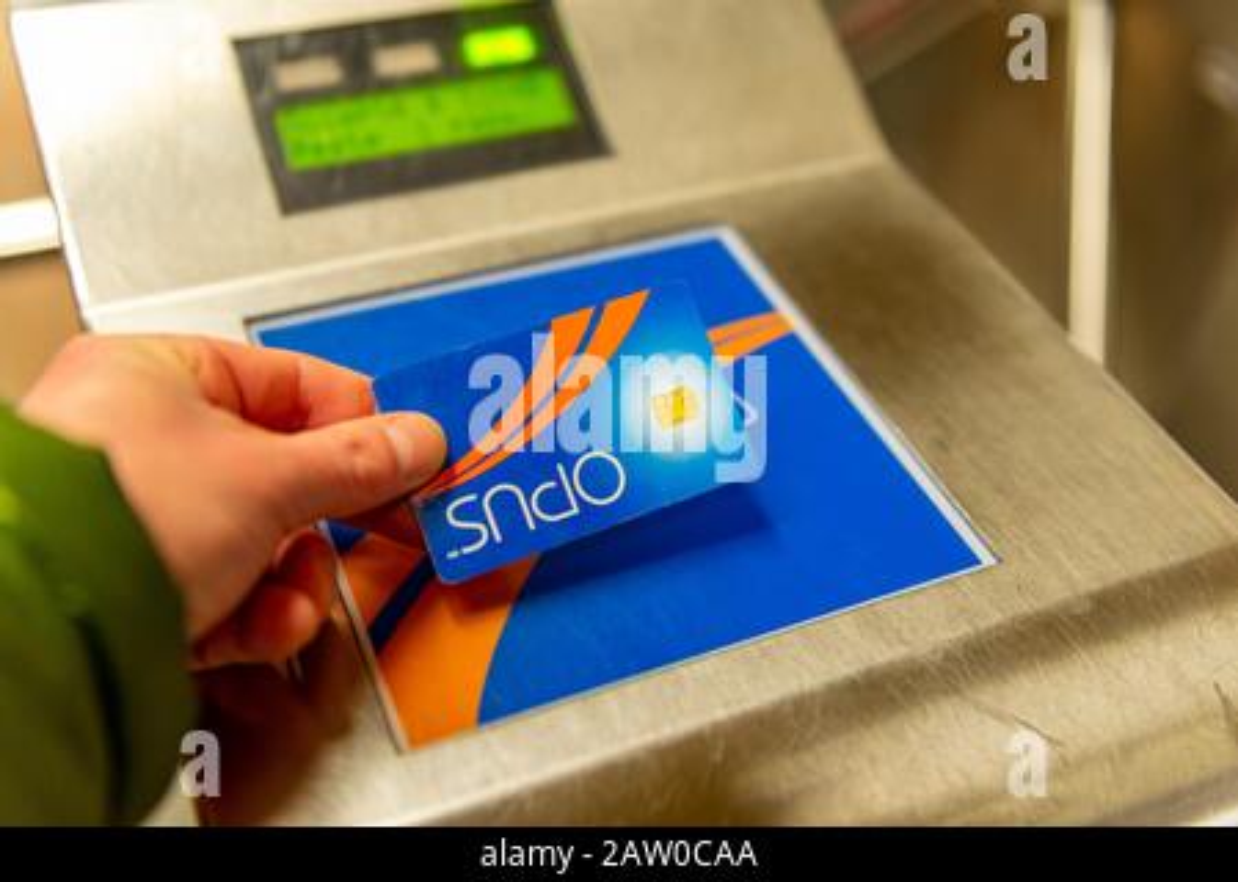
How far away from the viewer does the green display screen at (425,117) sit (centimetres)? 70.4 centimetres
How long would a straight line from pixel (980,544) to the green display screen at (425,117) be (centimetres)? 23.1 centimetres
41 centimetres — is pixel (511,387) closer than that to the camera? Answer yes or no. No
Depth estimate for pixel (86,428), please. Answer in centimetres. 53.7 centimetres
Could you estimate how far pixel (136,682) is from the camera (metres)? 0.518 metres
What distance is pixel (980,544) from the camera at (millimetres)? 607 millimetres
